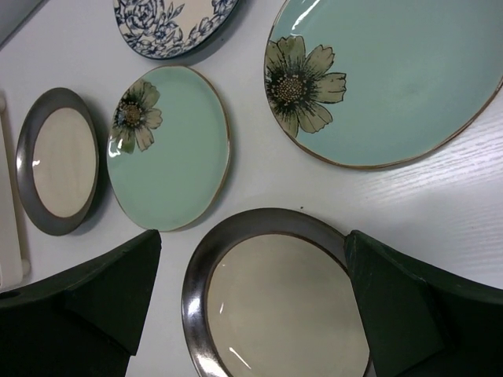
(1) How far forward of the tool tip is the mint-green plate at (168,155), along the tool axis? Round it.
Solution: About 0.20 meters.
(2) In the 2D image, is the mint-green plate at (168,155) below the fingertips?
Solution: No.
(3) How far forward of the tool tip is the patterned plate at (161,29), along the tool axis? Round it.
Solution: About 0.33 meters.
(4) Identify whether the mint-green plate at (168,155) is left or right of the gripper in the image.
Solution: Left.
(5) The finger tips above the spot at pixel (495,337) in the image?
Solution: Yes.
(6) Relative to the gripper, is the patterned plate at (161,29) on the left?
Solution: Yes.
